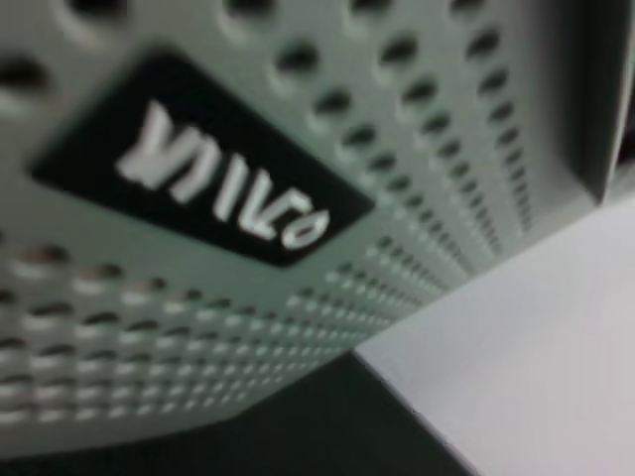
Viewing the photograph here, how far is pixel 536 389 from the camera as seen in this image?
0.654 metres

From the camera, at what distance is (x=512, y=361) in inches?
24.50

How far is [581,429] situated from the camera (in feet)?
2.317

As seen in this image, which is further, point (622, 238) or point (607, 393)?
point (607, 393)

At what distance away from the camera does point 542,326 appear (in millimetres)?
601

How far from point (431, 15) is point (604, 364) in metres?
0.629

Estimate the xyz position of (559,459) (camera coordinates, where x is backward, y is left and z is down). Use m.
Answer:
(-0.731, -0.297, 0.262)

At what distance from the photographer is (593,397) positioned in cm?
67.7

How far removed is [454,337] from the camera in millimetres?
589

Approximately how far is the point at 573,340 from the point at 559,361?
0.097 feet

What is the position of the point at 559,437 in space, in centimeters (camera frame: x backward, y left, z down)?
(-70.8, -28.8, 22.8)

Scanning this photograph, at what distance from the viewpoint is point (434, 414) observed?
25.47 inches

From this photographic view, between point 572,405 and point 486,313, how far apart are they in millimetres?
197

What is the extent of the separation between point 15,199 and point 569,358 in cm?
62.3

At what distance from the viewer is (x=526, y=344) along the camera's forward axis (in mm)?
611

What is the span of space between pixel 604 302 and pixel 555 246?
0.340 feet

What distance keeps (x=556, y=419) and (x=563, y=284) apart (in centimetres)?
20.4

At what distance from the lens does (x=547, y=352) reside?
62.3 cm

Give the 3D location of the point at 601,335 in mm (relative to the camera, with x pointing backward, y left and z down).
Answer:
(-622, -296, 96)

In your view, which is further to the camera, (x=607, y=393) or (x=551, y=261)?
(x=607, y=393)
